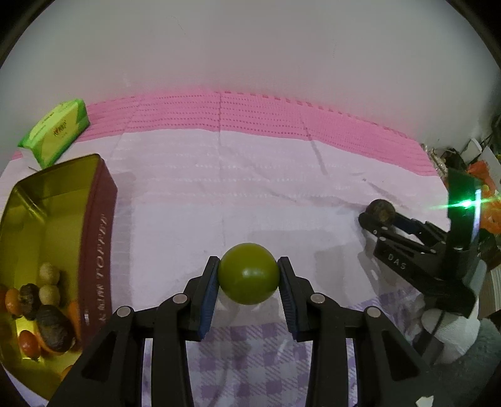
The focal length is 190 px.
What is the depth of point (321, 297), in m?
0.07
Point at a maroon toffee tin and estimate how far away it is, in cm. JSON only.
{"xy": [97, 238], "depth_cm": 12.1}
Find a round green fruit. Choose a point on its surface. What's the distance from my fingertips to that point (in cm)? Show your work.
Where the fingertips would meet: pixel (248, 262), depth: about 13.1 cm
Round green fruit: pixel (248, 273), depth: about 9.7 cm
Forward = object depth - fingertip depth = 9.7 - 13.1 = -3.4 cm
Right of the fingertips: about 0.0 cm
Down from the fingertips: about -0.3 cm
Total distance = sqrt(forward^2 + right^2 + down^2) = sqrt((-3.4)^2 + 0.0^2 + (-0.3)^2) = 3.4 cm
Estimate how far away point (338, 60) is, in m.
0.27
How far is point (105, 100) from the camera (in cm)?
28.4
